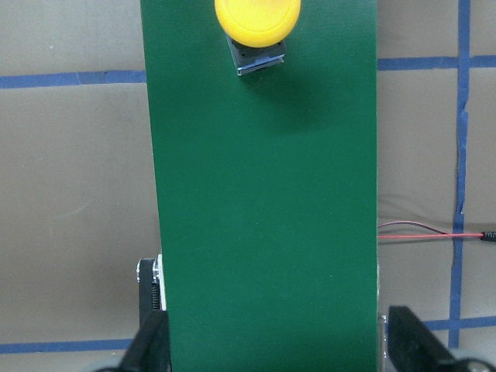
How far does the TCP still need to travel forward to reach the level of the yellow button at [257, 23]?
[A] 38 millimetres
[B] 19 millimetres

B

